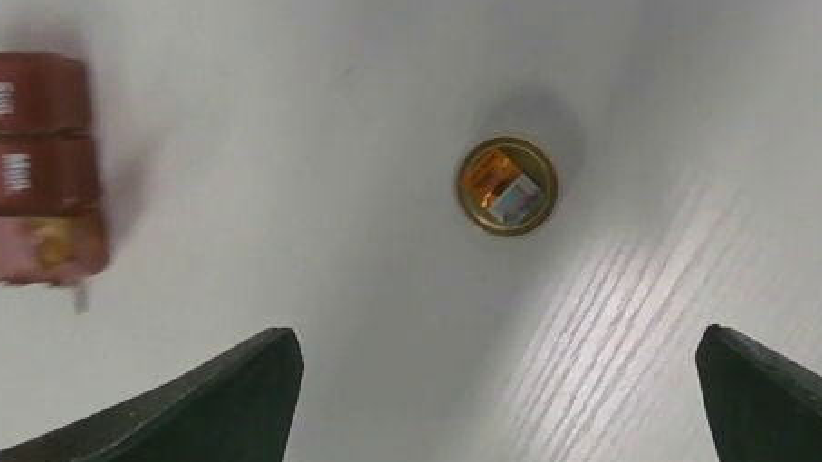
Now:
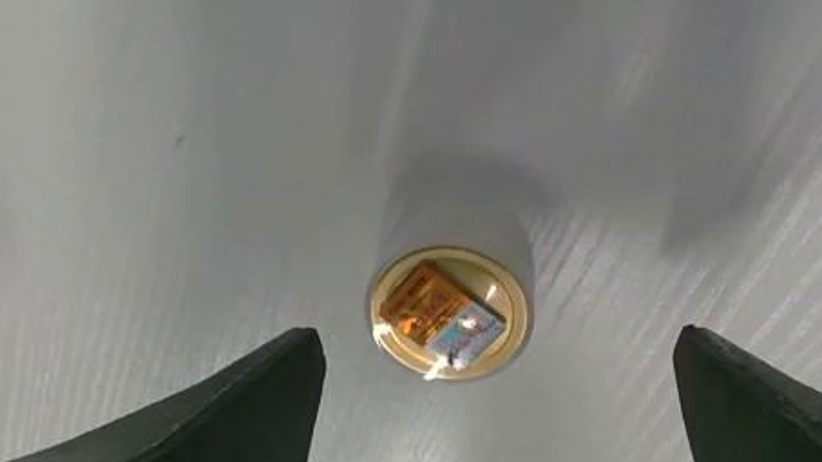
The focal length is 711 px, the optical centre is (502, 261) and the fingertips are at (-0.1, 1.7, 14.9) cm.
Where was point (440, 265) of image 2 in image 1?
[504, 150]
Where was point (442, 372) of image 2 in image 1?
[499, 227]
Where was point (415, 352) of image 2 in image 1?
[481, 213]
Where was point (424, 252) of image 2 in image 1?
[494, 142]
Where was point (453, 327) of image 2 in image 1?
[508, 194]
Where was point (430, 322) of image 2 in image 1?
[492, 192]
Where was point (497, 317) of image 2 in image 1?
[538, 187]
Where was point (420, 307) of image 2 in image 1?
[487, 180]
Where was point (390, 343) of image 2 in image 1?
[466, 206]
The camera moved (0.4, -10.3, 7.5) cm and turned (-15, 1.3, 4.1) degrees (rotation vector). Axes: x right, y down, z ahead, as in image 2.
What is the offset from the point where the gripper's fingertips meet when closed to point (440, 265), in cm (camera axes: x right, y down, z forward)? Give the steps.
Match in image 1: (504, 150)
Lens distortion: small
With the camera's turn undone = (504, 150) rotated by (15, -1.3, -4.1) degrees = (472, -53)
Shift in y = -53 − 265 = -318 px
Pixels from centre = -53 − 261 = -314 px
Depth = (focal length × move down − pixels from centre × move ahead) / shift = (711 × (-10.3) − (-314) × 7.5) / (-318) = (-7323.3 − (-2355)) / (-318) = -4968.3 / (-318) = 15.6 cm
Right of the camera = (x − centre x) × depth / focal length = (440 − 502) × 15.6 / 711 = -1.4 cm
Down from the camera = (y − centre y) × depth / focal length = (265 − 261) × 15.6 / 711 = 0.1 cm
Offset = (right, down, depth) − fingertips = (-1.4, 0.1, 15.6) − (-0.1, 1.7, 14.9) = (-1.3, -1.6, 0.7) cm
Would closing now pinch that exact spot? no
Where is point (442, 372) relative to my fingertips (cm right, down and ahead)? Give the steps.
Match in image 1: (499, 227)
Lens distortion: small
With the camera's turn undone = (499, 227) rotated by (15, -1.3, -4.1) degrees = (473, 35)
Shift in y = 35 − 372 = -337 px
Pixels from centre = 35 − 261 = -226 px
Depth = (focal length × move down − pixels from centre × move ahead) / shift = (711 × (-10.3) − (-226) × 7.5) / (-337) = (-7323.3 − (-1695)) / (-337) = -5628.3 / (-337) = 16.7 cm
Right of the camera = (x − centre x) × depth / focal length = (442 − 502) × 16.7 / 711 = -1.4 cm
Down from the camera = (y − centre y) × depth / focal length = (372 − 261) × 16.7 / 711 = 2.6 cm
Offset = (right, down, depth) − fingertips = (-1.4, 2.6, 16.7) − (-0.1, 1.7, 14.9) = (-1.3, 0.9, 1.8) cm
Would closing now pinch that exact spot? no
